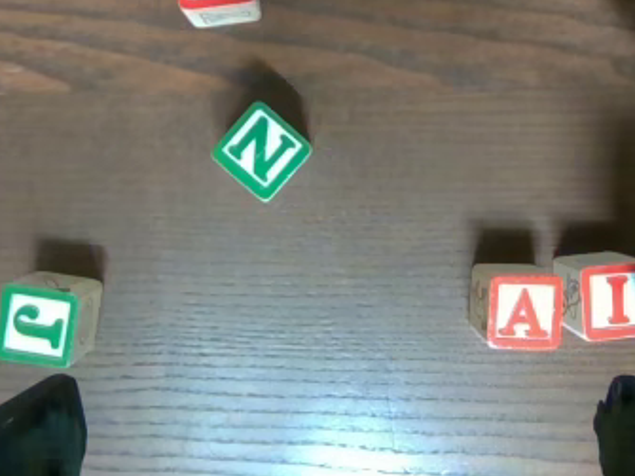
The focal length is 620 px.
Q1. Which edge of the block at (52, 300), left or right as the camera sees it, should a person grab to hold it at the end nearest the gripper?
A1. right

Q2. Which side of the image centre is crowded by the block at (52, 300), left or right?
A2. left

